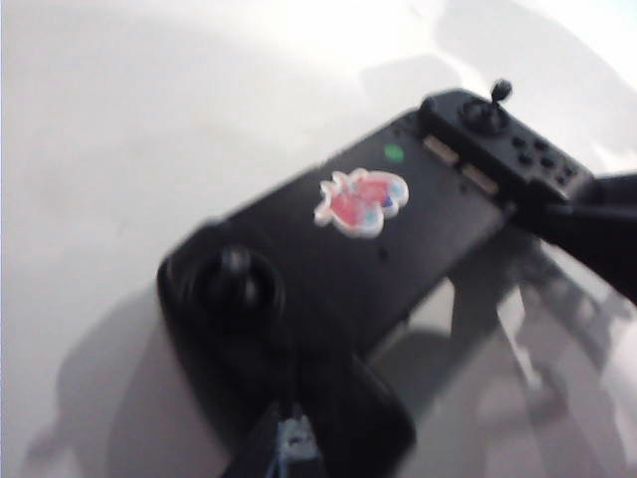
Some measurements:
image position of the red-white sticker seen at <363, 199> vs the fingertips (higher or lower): higher
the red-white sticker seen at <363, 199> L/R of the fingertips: right
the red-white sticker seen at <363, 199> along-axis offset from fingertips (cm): 12.6
